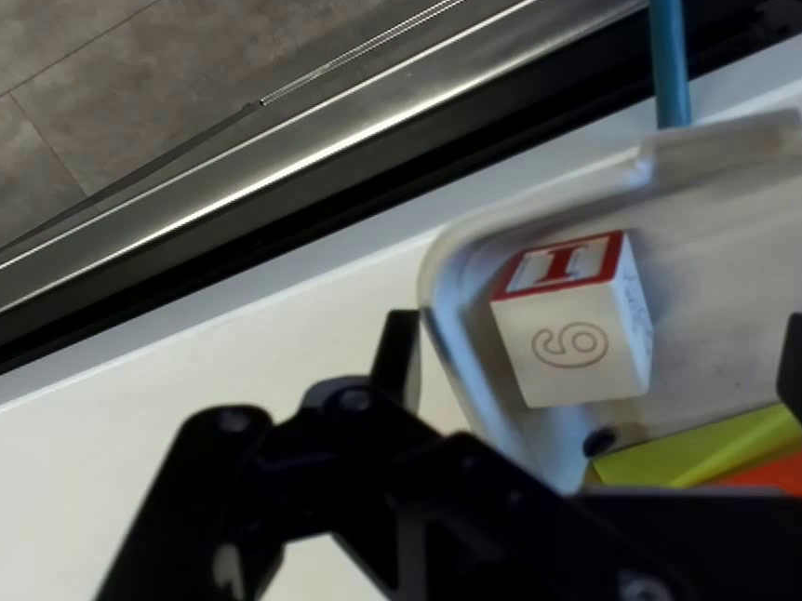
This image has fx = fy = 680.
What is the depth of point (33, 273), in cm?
29.6
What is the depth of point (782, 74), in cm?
17.5
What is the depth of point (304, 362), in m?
0.233
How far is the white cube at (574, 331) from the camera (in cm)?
16.5
